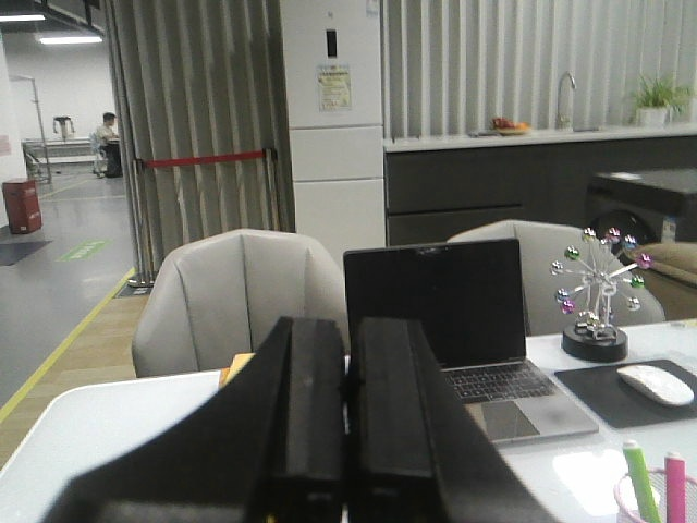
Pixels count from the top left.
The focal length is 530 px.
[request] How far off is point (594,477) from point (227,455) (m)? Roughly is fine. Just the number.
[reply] 0.69
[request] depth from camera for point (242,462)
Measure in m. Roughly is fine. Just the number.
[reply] 0.07
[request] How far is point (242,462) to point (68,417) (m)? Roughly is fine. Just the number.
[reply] 0.88
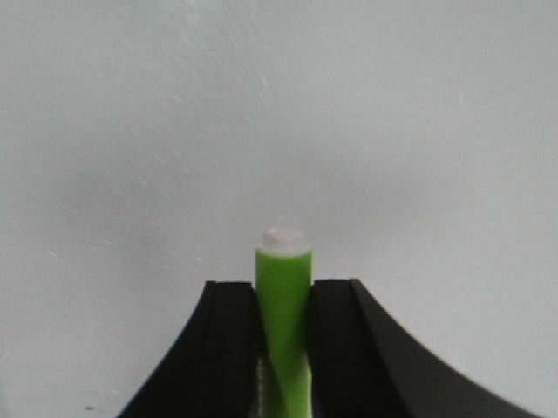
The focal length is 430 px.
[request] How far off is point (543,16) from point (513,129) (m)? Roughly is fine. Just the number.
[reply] 0.04
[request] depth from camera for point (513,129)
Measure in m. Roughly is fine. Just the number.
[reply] 0.17
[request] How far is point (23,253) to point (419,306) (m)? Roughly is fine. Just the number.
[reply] 0.16
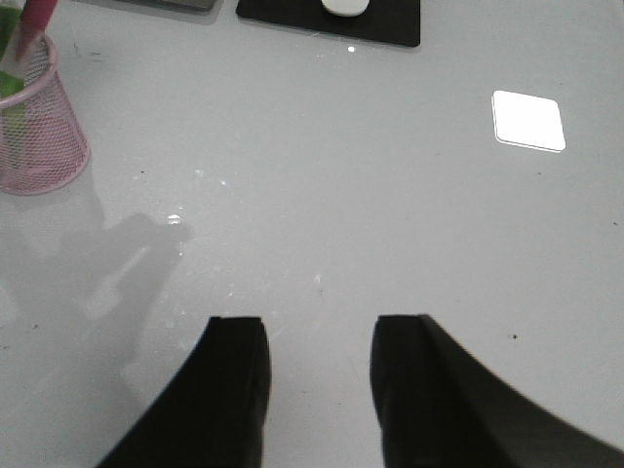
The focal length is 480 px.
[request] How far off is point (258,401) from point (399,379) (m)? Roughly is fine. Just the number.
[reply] 0.03
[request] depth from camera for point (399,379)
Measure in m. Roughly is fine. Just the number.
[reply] 0.09
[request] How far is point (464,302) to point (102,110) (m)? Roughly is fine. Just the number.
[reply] 0.36
